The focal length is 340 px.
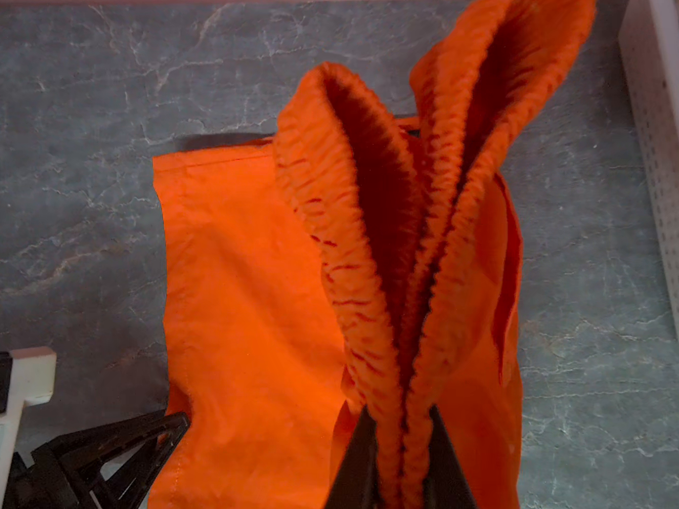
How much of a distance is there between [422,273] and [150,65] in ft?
1.382

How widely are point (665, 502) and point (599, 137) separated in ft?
0.920

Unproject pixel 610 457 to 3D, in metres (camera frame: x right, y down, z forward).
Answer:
(0.216, 0.151, 0.255)

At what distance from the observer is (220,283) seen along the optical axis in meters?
0.338

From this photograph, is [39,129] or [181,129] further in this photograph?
[39,129]

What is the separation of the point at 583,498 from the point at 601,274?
16.6 cm

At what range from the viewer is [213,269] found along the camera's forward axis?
341mm

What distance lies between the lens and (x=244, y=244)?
0.338m

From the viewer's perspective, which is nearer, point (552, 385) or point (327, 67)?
point (327, 67)

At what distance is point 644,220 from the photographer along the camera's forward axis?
25.9cm

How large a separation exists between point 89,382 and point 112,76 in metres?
0.287

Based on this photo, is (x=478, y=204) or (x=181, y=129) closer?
(x=478, y=204)

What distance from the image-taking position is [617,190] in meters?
0.265

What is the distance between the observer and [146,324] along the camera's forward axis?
0.361 m

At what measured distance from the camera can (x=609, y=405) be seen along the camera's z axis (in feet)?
0.845

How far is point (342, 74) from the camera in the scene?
8.4 cm

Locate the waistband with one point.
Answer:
[344, 227]

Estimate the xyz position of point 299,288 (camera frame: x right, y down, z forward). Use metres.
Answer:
(-0.032, 0.027, 0.322)
